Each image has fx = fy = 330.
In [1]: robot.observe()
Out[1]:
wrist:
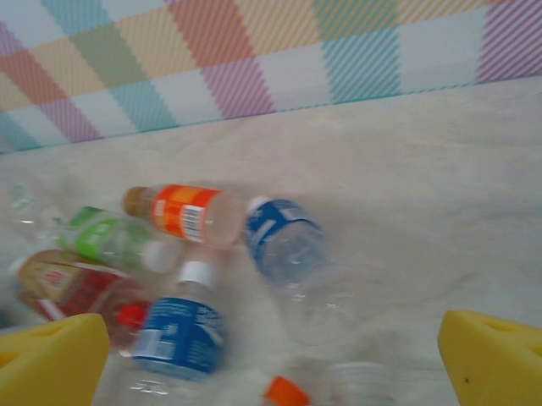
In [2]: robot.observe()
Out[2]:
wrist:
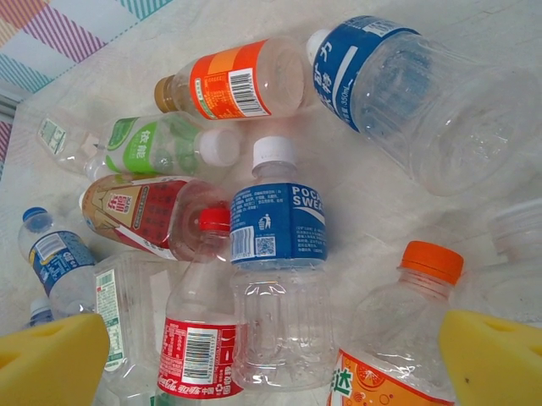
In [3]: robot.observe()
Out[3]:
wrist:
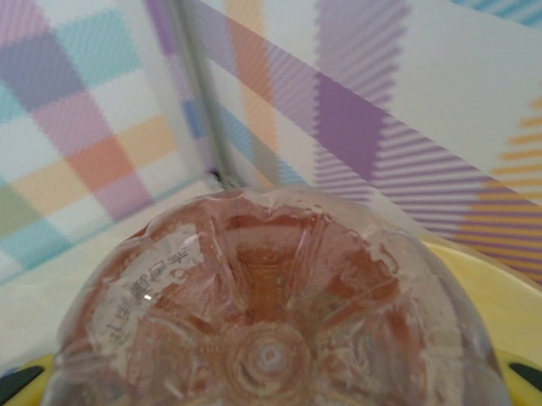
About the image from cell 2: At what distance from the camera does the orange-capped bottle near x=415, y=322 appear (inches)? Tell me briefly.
The distance between the lens and the orange-capped bottle near x=415, y=322 is 6.5 inches.

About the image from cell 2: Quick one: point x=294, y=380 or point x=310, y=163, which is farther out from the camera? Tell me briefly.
Depth comparison of point x=310, y=163 and point x=294, y=380: the farther is point x=310, y=163.

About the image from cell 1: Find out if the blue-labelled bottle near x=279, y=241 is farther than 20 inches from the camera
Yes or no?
No

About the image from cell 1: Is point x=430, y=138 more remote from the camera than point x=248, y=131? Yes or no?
No

